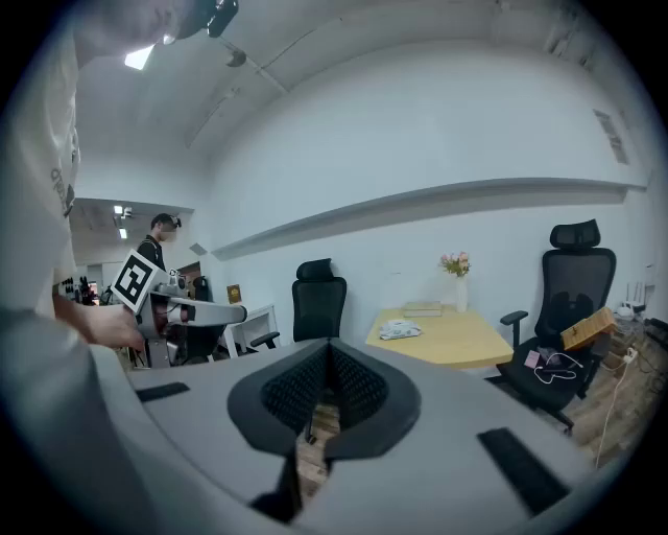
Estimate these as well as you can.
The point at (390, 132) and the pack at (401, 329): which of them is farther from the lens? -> point at (390, 132)
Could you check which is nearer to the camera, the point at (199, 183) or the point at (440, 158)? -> point at (440, 158)
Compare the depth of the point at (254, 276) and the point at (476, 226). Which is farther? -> point at (254, 276)
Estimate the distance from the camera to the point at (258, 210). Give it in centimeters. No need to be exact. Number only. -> 140
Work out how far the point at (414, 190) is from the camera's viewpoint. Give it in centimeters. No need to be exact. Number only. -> 87
